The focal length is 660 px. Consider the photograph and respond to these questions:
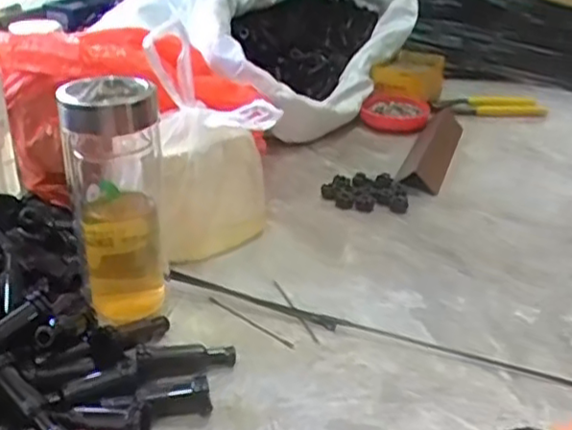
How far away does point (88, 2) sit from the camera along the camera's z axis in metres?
1.309

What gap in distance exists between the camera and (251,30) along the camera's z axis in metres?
0.887

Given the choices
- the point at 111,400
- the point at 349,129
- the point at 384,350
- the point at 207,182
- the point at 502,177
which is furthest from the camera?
the point at 349,129

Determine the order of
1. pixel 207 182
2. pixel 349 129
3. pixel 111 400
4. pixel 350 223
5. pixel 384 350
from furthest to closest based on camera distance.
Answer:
pixel 349 129
pixel 350 223
pixel 207 182
pixel 384 350
pixel 111 400

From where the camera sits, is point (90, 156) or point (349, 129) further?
point (349, 129)

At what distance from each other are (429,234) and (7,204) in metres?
0.390

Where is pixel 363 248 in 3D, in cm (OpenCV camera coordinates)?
(7.0, 3.0, 60.6)

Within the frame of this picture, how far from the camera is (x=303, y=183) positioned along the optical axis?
70.5 cm

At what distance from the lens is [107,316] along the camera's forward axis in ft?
1.612

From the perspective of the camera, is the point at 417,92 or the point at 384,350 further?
the point at 417,92

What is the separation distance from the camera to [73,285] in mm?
496

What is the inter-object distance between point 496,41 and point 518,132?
10.58 inches

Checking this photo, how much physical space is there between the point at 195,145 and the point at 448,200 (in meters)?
0.269

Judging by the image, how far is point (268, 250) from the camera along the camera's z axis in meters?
0.593

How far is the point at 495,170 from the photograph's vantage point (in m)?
0.742

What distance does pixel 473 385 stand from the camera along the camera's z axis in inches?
17.81

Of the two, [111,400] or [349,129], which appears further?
[349,129]

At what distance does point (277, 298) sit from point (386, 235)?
0.476ft

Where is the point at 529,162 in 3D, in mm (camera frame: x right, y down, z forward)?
(296, -64, 810)

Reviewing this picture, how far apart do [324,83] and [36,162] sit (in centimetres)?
40.6

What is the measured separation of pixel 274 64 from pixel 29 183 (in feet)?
1.246

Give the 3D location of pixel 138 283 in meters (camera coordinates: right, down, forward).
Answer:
(-0.108, 0.050, 0.485)

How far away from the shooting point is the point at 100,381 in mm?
413
